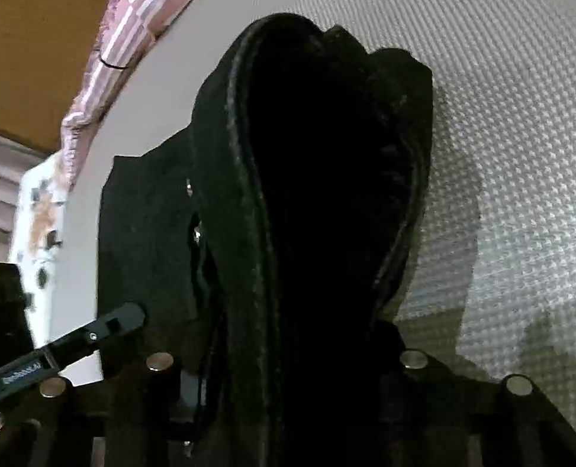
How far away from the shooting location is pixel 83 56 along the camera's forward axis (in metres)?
0.727

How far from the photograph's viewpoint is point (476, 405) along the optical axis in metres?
0.067

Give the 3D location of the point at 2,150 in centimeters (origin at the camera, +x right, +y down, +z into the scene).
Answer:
(-106.0, -28.0, 102.4)

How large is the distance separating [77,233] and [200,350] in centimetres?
63.2

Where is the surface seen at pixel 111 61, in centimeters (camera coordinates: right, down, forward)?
(-29.5, -28.1, 50.8)

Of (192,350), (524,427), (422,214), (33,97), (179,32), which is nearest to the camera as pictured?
(524,427)

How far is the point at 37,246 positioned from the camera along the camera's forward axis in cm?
77.6

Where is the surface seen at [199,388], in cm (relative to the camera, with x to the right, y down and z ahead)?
(-1.9, 3.5, 7.5)

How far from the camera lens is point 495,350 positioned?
9.0cm

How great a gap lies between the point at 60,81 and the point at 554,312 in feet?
3.592

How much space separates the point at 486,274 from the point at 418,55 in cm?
9.1

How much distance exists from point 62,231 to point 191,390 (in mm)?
877

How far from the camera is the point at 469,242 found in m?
0.104

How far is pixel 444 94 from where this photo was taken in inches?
4.67

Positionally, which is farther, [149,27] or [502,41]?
[149,27]

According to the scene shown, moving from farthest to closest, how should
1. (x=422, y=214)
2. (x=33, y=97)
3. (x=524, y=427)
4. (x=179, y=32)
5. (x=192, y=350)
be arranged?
1. (x=33, y=97)
2. (x=179, y=32)
3. (x=422, y=214)
4. (x=192, y=350)
5. (x=524, y=427)

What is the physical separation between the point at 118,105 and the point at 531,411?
671 millimetres

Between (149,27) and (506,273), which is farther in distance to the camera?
(149,27)

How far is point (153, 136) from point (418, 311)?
0.334 meters

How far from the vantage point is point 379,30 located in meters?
0.149

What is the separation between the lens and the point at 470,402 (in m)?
0.067

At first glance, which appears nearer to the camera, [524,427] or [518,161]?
[524,427]

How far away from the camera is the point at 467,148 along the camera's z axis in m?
0.109
